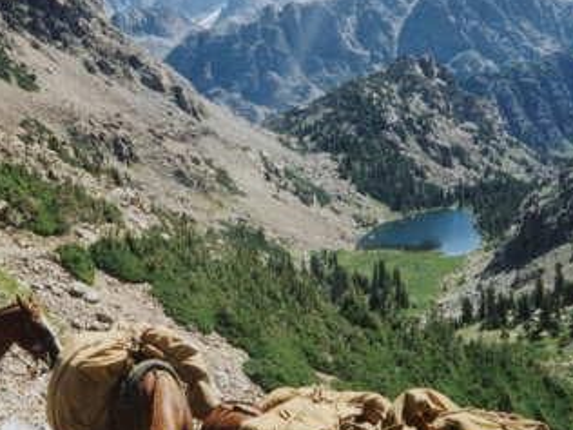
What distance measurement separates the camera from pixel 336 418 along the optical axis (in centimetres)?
1158

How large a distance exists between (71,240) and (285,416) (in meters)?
28.4

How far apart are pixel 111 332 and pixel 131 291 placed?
2390 cm

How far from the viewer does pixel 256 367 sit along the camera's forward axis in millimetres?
36161

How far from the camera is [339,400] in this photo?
12.4m

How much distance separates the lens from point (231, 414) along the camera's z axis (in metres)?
12.7

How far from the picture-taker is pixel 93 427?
1295 cm

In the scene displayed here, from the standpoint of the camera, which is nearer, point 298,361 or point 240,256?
point 298,361

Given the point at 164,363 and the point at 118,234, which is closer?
the point at 164,363

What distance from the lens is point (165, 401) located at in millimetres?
12158

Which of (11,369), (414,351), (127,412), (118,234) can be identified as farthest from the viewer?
(414,351)

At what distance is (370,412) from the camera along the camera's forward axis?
11494mm

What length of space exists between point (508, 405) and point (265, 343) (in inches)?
802

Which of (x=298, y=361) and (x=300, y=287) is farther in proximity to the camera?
(x=300, y=287)

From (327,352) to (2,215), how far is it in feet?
67.6

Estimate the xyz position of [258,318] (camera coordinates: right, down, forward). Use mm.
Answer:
(-1676, 5943, 43501)

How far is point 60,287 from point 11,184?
388 inches

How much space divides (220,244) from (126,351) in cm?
5405

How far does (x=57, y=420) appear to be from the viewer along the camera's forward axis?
13.4m

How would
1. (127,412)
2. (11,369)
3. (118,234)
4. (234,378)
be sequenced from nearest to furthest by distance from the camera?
(127,412) < (11,369) < (234,378) < (118,234)

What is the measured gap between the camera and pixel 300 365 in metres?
39.6

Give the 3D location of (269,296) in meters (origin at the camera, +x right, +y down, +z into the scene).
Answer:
(-1.24, 5.52, 51.26)

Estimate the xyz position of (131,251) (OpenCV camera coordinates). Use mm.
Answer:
(-8593, 2012, 40922)
